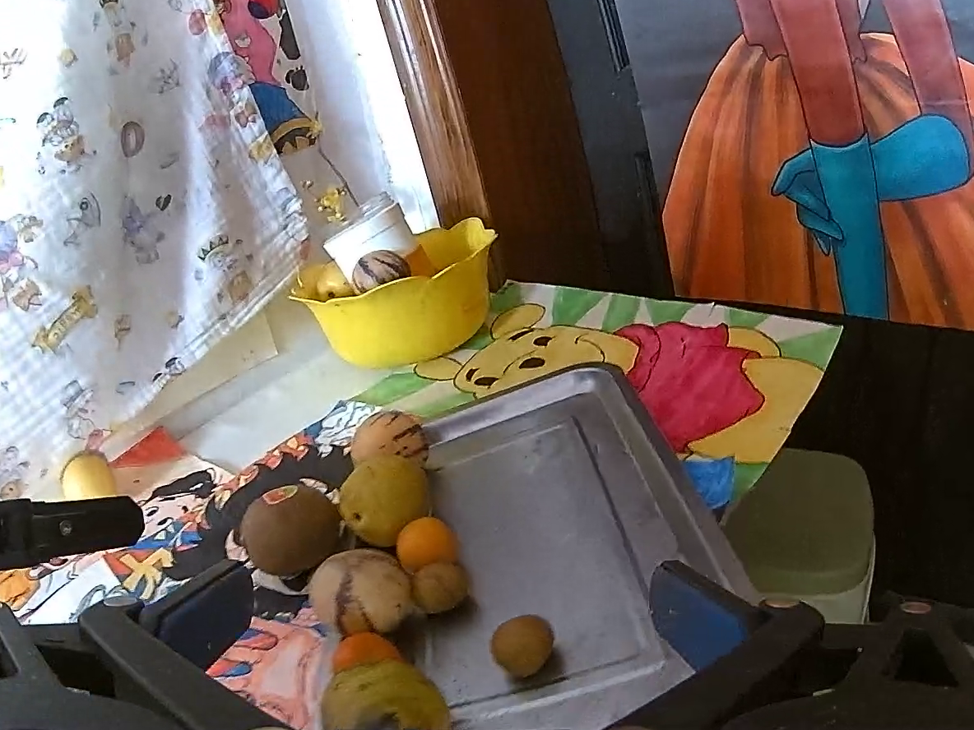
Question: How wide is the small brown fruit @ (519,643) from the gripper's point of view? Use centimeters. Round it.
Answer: 3 cm

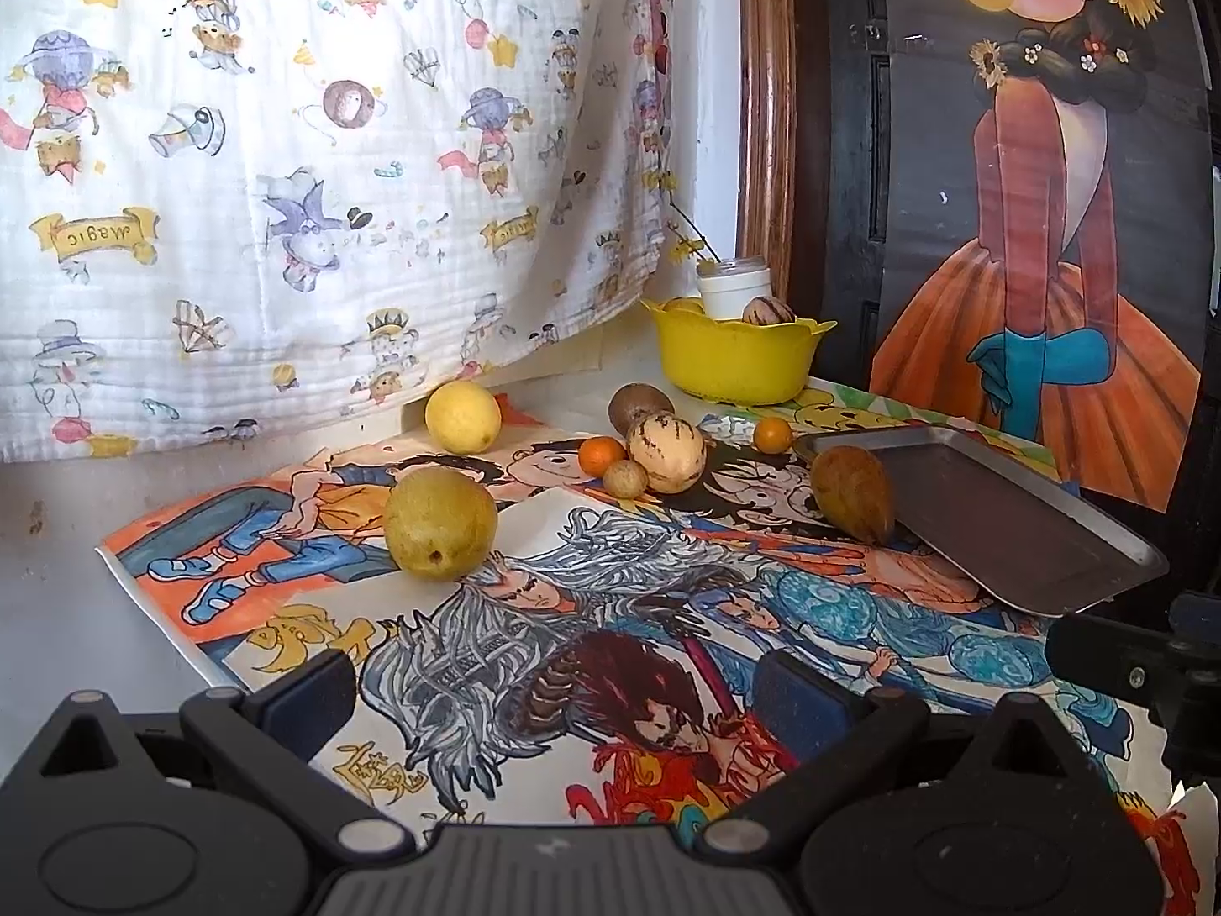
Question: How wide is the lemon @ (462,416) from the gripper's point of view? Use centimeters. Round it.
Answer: 6 cm

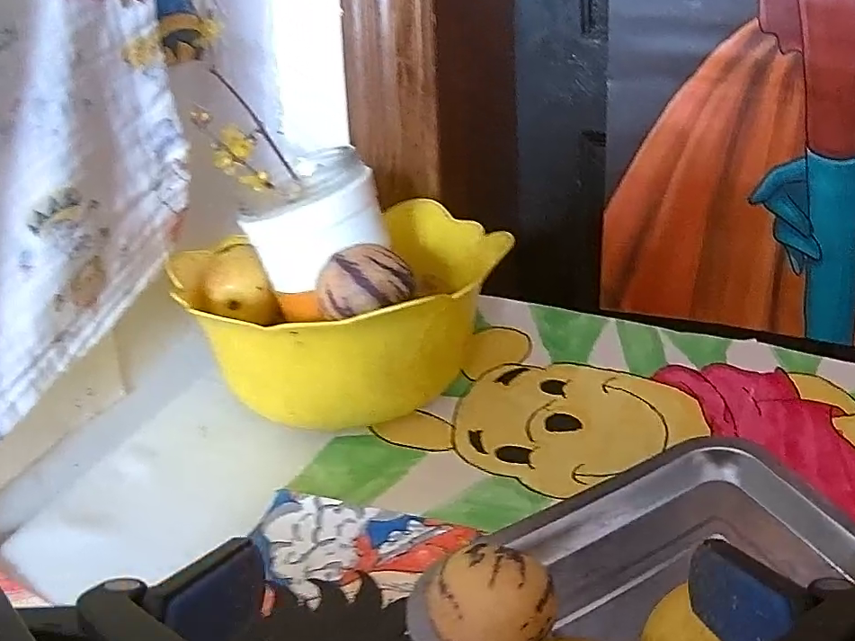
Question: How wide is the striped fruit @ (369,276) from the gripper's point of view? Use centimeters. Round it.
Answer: 5 cm

